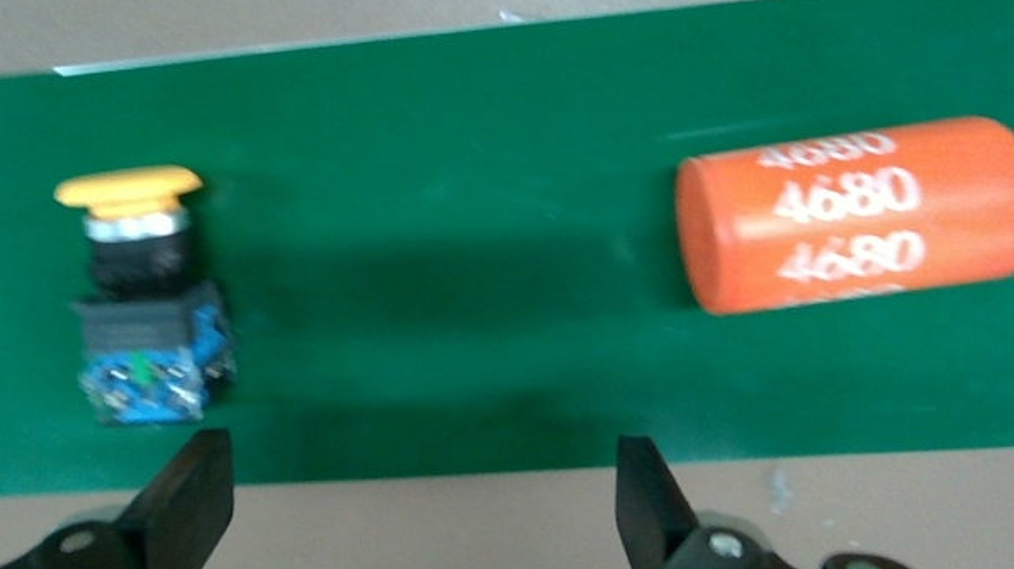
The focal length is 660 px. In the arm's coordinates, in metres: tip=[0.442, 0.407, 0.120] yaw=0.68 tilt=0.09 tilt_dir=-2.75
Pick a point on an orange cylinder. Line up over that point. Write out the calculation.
Orange cylinder: at (850, 216)
Going straight down, the gripper lands at: (454, 377)
Gap right in the image ≈ 0.110 m
Gap up in the image ≈ 0.055 m
Image right, in the arm's axes = (cos(yaw), sin(yaw)) = (cos(0.68), sin(0.68)) = (0.778, 0.629)
Image up, in the arm's axes = (-sin(yaw), cos(yaw)) = (-0.629, 0.778)
Move = gap right · image right + gap up · image up = 0.110 · (0.778, 0.629) + 0.055 · (-0.629, 0.778) = (0.051, 0.112) m
Target = tip + move = (0.442, 0.407) + (0.051, 0.112) = (0.493, 0.519) m
Length of the move = √(0.051² + 0.112²) = 0.123 m
Lined up already (within 0.02 m)? 0.123 ≥ 0.02, so no
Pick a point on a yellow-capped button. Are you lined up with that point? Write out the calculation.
Yellow-capped button: at (124, 192)
Going straight down, the gripper lands at: (454, 377)
Gap right in the image ≈ -0.100 m
Gap up in the image ≈ 0.063 m
Image right, in the arm's axes = (cos(yaw), sin(yaw)) = (cos(0.68), sin(0.68)) = (0.778, 0.629)
Image up, in the arm's axes = (-sin(yaw), cos(yaw)) = (-0.629, 0.778)
Move = gap right · image right + gap up · image up = -0.100 · (0.778, 0.629) + 0.063 · (-0.629, 0.778) = (-0.117, -0.014) m
Target = tip + move = (0.442, 0.407) + (-0.117, -0.014) = (0.325, 0.393) m
Length of the move = √((-0.117)² + (-0.014)²) = 0.118 m
Lined up (within 0.02 m)? 0.118 ≥ 0.02, so no
